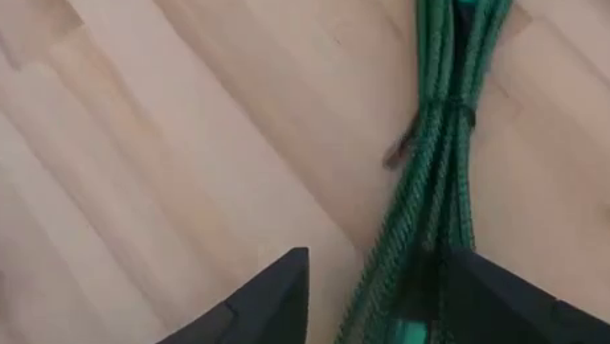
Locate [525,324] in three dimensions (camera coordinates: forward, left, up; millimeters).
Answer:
(65, -36, -25)

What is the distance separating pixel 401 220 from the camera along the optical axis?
121mm

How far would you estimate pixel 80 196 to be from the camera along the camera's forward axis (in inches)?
5.37

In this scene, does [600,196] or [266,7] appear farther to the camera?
[266,7]

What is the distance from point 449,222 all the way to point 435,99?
0.122ft

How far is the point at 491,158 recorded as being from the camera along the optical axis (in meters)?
0.13

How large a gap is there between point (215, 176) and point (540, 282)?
10.3 centimetres

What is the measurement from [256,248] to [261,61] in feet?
0.20

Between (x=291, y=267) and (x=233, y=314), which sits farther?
(x=291, y=267)

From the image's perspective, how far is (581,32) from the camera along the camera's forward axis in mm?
136

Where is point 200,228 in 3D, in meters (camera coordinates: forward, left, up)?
(0.131, 0.031, -0.017)

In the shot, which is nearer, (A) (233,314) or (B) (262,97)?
(A) (233,314)

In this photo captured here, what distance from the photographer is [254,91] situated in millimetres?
140

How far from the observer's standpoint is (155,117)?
5.51 inches

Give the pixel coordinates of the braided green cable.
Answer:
[434, 201]

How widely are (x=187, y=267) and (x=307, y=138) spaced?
53mm

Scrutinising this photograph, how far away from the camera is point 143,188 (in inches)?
5.33

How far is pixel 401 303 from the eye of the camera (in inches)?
4.63
